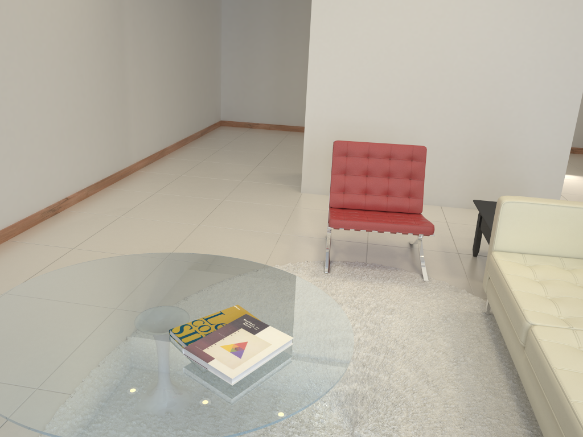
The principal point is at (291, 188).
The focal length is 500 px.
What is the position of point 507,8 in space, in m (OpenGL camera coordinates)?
(1.90, 1.58, -4.43)

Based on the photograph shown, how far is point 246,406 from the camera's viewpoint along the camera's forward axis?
161cm

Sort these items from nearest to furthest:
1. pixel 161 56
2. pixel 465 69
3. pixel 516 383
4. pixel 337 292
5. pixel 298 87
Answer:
pixel 516 383 → pixel 337 292 → pixel 465 69 → pixel 161 56 → pixel 298 87

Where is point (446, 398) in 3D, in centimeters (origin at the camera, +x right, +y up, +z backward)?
(70, -95, -229)

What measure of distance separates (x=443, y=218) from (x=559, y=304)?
239cm

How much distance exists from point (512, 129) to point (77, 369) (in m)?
4.24

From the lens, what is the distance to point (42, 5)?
3887mm

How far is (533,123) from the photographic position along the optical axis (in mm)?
4656

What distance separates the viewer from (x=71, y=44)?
4.29 metres

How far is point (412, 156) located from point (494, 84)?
4.88 ft

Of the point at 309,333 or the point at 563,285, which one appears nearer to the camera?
the point at 309,333

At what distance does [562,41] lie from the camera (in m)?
4.43

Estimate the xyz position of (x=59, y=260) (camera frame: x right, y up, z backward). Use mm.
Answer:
(-1591, -491, -3456)

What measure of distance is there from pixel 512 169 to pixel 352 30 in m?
2.01

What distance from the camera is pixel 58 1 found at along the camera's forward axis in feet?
13.3

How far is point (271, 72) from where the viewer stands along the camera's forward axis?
835 cm

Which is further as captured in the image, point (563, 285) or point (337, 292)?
point (337, 292)

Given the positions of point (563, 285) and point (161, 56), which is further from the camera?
point (161, 56)

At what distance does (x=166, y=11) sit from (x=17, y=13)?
269cm

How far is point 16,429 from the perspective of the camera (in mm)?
1999

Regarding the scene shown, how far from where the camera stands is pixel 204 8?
24.3 ft

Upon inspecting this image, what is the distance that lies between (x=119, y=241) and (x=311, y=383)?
2497 mm

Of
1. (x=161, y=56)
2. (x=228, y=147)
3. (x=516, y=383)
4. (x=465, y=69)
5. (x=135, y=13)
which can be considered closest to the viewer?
(x=516, y=383)
